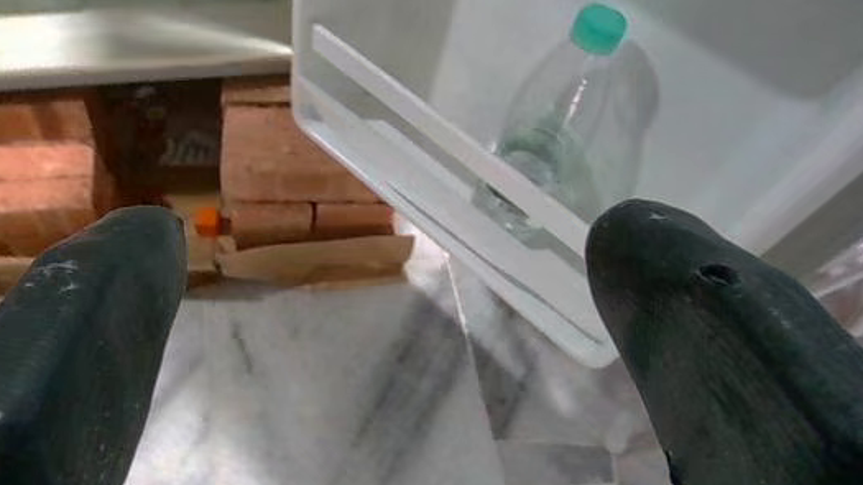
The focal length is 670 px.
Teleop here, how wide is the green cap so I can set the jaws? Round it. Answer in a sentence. The true width of the green cap is 0.03 m.
